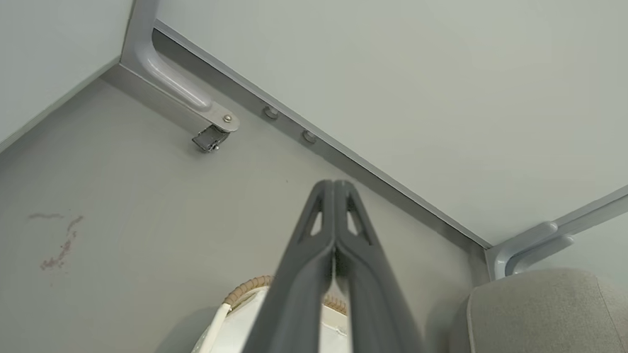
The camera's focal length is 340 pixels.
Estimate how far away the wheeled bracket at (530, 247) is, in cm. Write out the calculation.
Actual size ≈ 18.5 cm
Edge pixels: (488, 268), (558, 234)
Size in the image = √((558 − 488)² + (268 − 234)²) = 78 px
Distance from the camera = focal length × actual size / size in the image = 340 × 18.5 / 78 = 80.6 cm
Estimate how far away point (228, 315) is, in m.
0.393
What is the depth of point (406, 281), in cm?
74.7
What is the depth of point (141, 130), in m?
0.578
